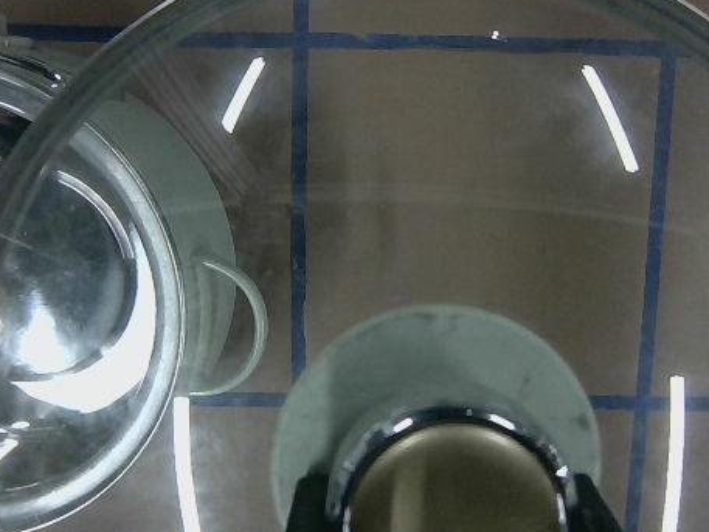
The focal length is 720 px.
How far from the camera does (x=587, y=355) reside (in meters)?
0.48

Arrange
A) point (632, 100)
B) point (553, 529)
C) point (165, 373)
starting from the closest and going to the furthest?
point (553, 529) → point (165, 373) → point (632, 100)

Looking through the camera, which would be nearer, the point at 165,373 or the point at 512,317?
the point at 165,373

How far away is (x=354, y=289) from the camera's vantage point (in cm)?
47.8

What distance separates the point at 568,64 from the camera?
0.45 metres

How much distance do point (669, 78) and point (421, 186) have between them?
17.4 centimetres

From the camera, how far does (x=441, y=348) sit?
0.16 meters

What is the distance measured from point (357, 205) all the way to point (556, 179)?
0.13 metres

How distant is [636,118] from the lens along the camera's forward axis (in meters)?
0.45

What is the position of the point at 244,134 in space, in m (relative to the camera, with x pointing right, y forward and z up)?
(-0.070, 0.462, 0.084)

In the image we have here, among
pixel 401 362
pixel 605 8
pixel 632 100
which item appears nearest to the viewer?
pixel 401 362

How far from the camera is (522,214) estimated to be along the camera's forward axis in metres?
0.47

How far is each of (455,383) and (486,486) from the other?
0.02 metres

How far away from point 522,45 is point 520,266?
0.467ft

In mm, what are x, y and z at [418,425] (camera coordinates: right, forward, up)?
(12, 137, -31)

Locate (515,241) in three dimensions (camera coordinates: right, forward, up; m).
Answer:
(0.107, 0.469, 0.016)

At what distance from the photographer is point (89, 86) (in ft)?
0.61

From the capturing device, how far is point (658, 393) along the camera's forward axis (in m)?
0.48

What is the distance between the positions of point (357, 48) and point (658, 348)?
0.28 meters

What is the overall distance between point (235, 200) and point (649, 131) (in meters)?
0.27

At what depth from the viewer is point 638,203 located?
46.2cm

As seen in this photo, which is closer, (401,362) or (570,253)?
(401,362)

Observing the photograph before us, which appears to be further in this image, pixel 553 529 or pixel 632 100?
pixel 632 100
